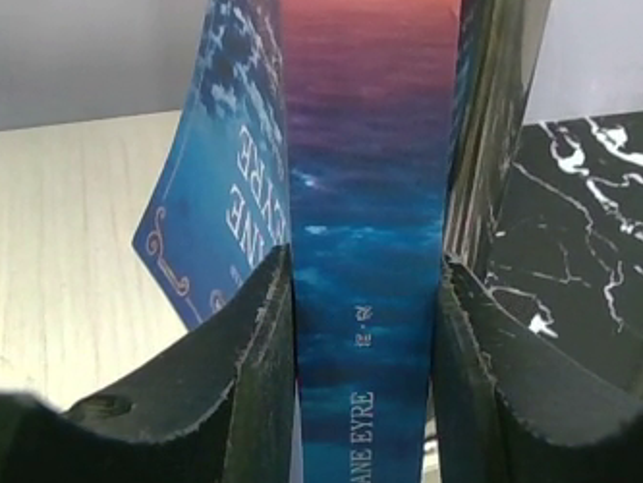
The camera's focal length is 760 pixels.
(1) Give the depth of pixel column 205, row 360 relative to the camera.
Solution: 9.5 centimeters
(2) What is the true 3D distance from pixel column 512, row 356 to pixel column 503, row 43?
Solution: 6.7 centimeters
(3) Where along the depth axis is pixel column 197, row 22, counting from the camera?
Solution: 36.2 centimeters
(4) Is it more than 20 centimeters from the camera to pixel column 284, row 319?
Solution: No
